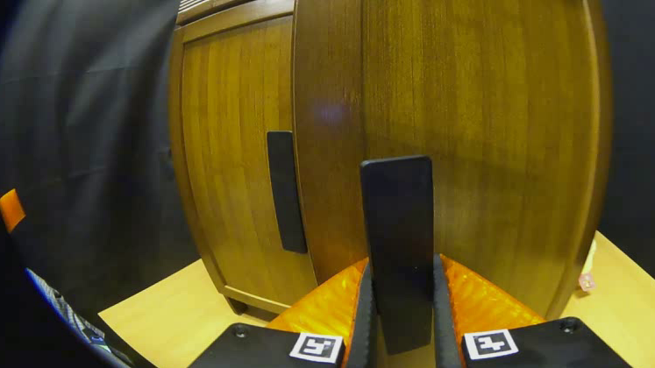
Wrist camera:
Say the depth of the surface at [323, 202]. 6.1 in.
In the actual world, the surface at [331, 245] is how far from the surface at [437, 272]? 2.5 in.
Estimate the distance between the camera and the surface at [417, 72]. 5.5 in.
